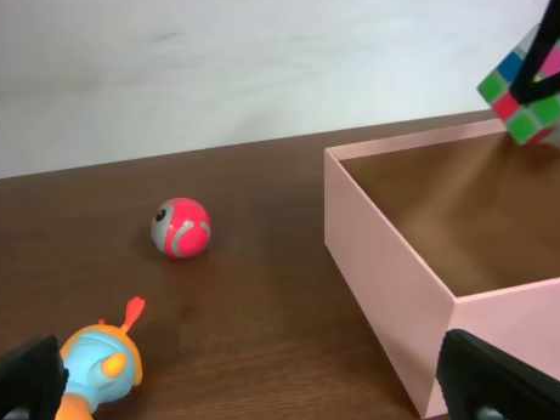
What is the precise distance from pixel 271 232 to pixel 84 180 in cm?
32.0

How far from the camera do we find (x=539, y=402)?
66 millimetres

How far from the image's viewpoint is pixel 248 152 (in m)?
0.599

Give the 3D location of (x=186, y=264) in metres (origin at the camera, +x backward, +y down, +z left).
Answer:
(-0.390, 0.054, 0.094)

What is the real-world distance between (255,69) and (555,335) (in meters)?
0.481

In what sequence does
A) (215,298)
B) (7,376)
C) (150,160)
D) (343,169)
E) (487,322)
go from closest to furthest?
(7,376), (487,322), (343,169), (215,298), (150,160)

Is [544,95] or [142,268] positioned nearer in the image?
[544,95]

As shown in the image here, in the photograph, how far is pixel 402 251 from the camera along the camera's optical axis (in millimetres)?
233

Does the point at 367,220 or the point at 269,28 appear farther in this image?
the point at 269,28

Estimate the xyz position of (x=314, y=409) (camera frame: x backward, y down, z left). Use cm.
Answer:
(-25.6, 13.0, -2.2)

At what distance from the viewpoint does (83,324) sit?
330 millimetres

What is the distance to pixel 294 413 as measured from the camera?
0.836 ft

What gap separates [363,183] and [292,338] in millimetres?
141

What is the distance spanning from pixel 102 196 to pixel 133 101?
14.9 centimetres

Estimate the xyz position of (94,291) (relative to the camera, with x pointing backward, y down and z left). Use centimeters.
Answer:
(-36.5, 7.8, 17.8)

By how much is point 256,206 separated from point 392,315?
0.240 m

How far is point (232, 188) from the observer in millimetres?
509

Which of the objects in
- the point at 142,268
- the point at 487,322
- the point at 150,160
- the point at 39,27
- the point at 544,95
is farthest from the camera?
the point at 150,160

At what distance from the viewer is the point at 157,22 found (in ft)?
1.706

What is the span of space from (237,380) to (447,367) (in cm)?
21.3

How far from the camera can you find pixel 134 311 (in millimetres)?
287

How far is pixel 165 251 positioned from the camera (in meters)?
0.378

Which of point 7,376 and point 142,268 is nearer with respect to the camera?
point 7,376
